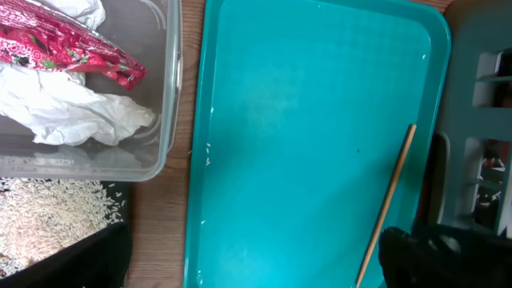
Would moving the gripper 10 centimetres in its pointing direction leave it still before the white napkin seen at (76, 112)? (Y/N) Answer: Y
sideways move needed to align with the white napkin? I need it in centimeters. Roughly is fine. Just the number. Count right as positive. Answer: -17
